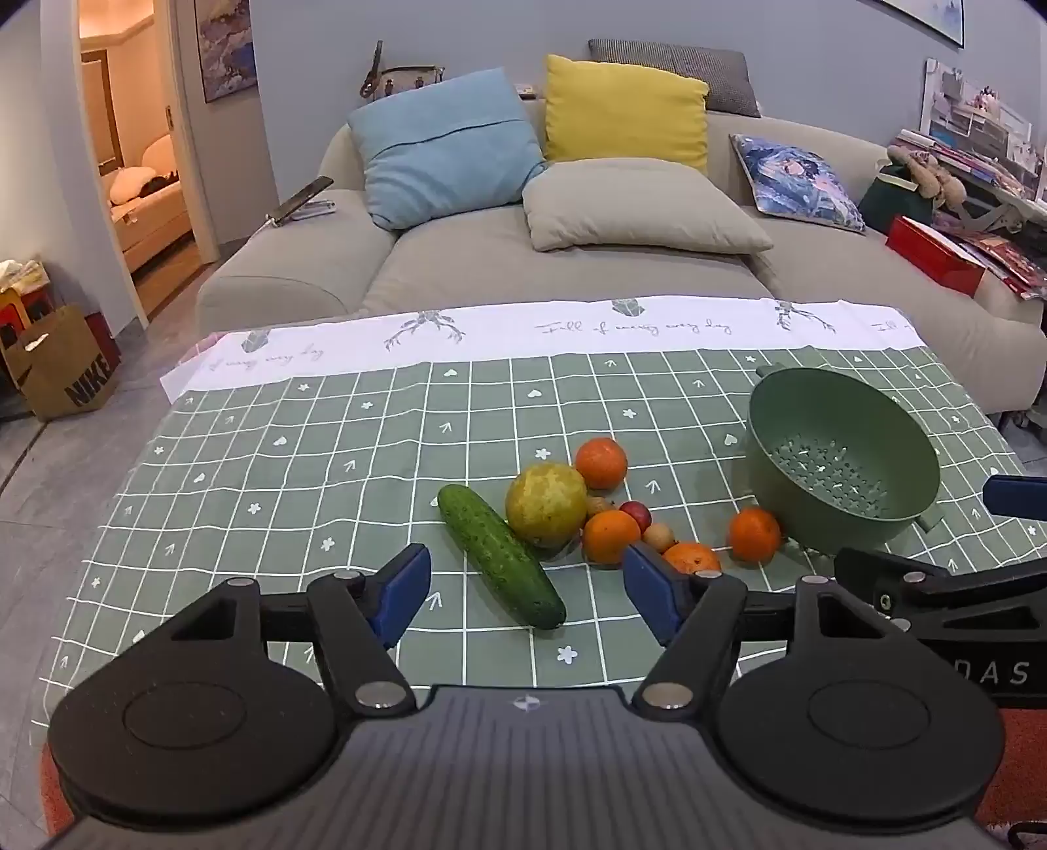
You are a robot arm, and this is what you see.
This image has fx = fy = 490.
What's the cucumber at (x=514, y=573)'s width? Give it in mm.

37 mm

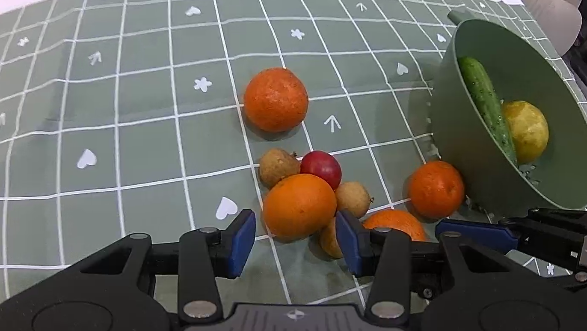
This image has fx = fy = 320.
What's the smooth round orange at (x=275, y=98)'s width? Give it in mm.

45 mm

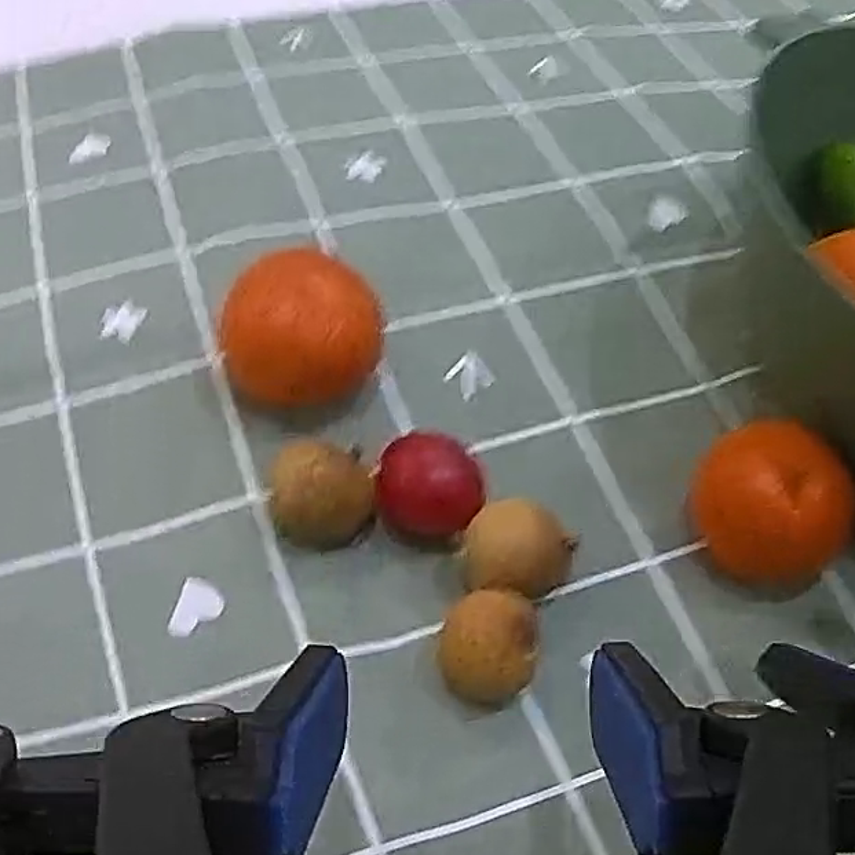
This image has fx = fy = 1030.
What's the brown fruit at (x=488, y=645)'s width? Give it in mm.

24 mm

